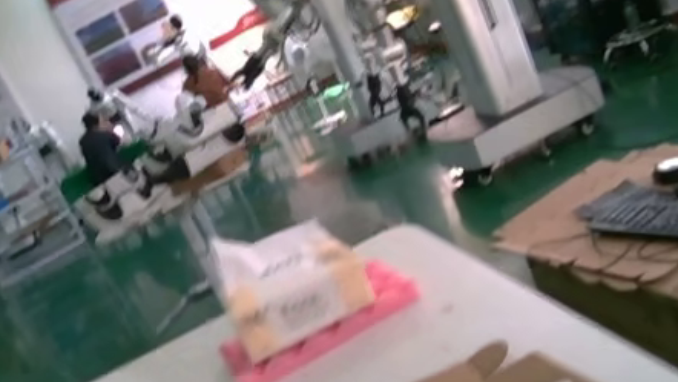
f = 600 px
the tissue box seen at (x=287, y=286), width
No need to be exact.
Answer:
~15 cm
